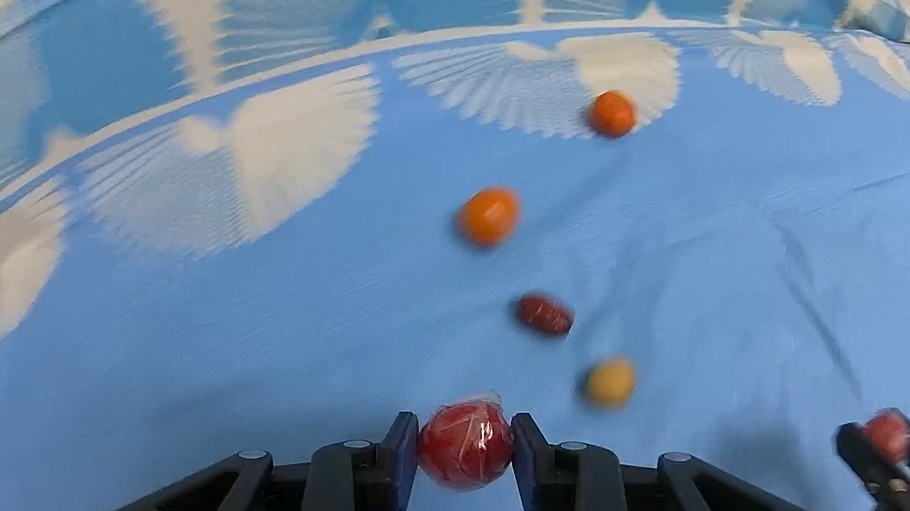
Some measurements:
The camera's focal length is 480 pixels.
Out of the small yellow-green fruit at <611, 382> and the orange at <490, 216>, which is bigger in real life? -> The orange.
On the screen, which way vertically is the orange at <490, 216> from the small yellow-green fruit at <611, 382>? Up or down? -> Up.
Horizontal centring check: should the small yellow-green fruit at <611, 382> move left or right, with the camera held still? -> Left.
